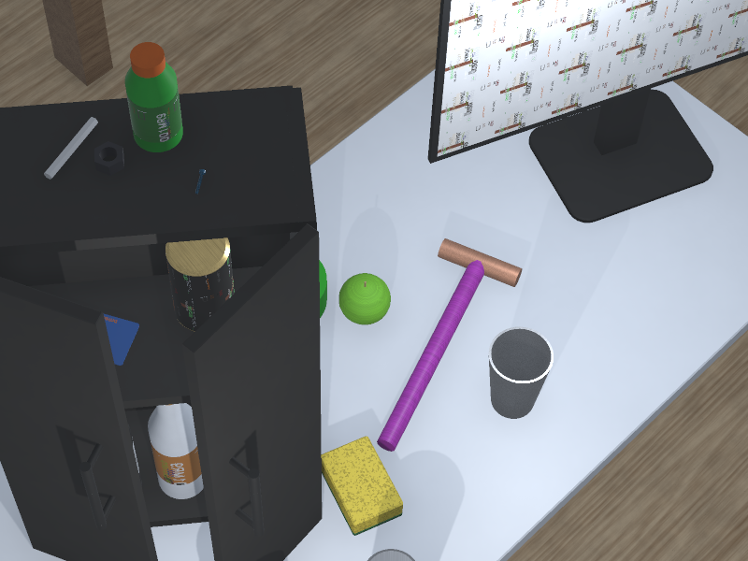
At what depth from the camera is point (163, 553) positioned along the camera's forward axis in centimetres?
202.2

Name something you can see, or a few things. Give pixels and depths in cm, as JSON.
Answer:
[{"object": "bottle", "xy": [176, 451], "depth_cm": 193.2}, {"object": "hammer", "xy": [444, 330], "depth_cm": 216.5}]

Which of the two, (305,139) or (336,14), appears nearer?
(305,139)

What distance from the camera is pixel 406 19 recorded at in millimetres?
3676

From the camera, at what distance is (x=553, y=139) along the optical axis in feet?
7.711

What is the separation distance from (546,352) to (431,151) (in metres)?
0.295

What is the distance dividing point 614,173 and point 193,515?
75.6cm

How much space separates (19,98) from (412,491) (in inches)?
70.24

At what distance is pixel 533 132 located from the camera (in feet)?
7.732

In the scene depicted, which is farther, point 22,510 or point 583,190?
point 583,190

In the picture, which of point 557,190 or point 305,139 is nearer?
point 305,139

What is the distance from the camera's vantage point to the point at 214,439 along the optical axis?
5.265 ft

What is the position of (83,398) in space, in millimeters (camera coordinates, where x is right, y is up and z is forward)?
(-275, -112, 1599)

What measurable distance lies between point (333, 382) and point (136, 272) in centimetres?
39.8

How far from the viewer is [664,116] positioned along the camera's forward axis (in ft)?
7.797

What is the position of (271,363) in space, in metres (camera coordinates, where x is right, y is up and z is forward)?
(-0.098, -0.079, 1.610)

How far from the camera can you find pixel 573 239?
7.461 feet

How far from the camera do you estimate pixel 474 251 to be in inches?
87.79
